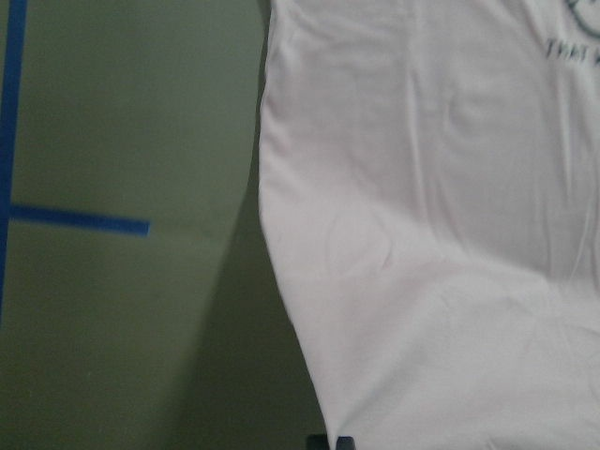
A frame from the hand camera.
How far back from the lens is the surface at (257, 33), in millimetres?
285 mm

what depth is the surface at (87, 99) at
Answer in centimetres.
27.7 cm

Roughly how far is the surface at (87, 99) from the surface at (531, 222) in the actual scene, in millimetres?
320 mm

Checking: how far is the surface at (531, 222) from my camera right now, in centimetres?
32.4 cm

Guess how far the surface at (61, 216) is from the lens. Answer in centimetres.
28.4 cm

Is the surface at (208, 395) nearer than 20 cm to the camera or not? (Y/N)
N

